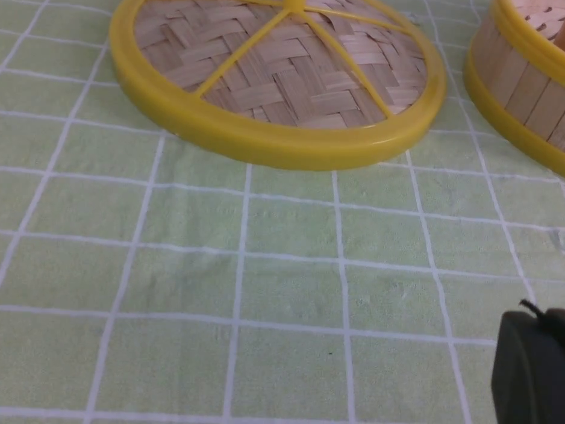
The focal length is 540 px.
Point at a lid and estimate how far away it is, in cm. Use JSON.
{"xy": [289, 85], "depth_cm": 30.2}
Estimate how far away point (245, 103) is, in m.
0.291
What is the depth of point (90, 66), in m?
0.318
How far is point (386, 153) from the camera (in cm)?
31.1
